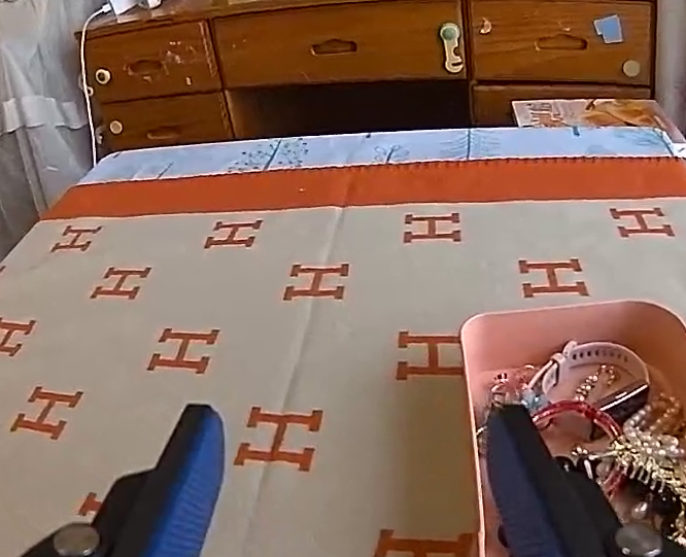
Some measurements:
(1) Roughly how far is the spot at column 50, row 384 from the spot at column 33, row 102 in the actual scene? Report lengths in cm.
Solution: 110.6 centimeters
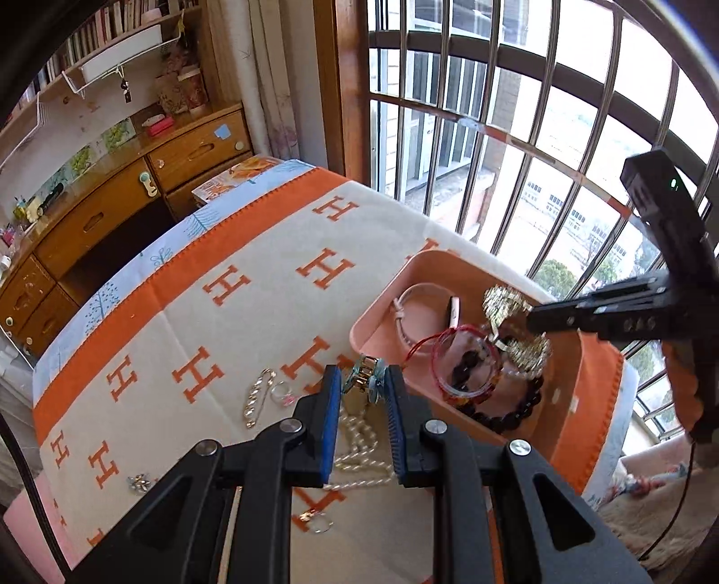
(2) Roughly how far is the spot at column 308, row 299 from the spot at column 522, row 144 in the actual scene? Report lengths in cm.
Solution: 51.4 centimeters
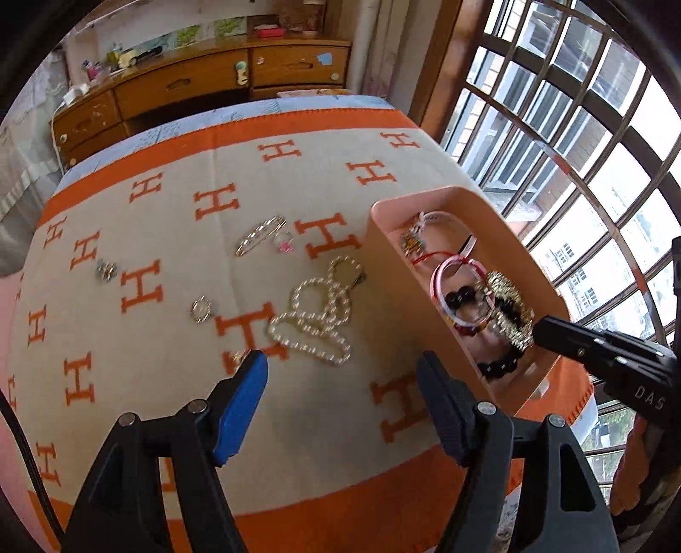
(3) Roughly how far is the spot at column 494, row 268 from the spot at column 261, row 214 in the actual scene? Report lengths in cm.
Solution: 23.4 centimeters
